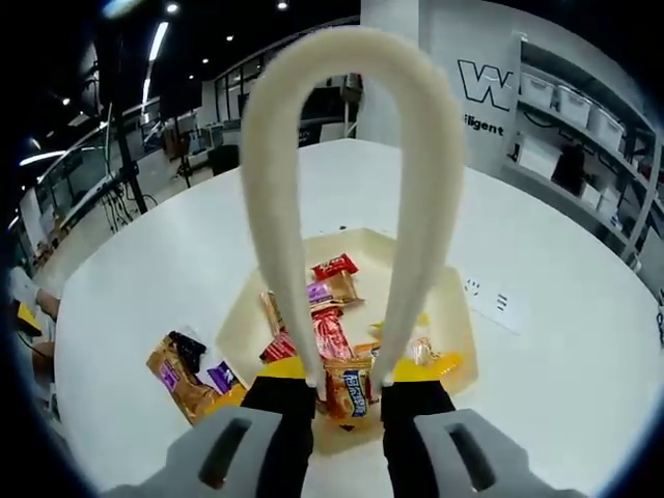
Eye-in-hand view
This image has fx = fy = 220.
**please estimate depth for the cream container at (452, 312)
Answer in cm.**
About 17.5 centimetres.

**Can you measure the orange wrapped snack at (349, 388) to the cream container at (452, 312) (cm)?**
About 12.1 centimetres.

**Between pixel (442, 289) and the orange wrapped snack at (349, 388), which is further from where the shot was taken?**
Pixel (442, 289).

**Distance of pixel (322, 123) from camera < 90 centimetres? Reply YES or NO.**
NO.

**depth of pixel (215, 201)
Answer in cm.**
About 39.6 centimetres.

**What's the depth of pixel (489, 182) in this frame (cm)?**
About 53.7 centimetres.

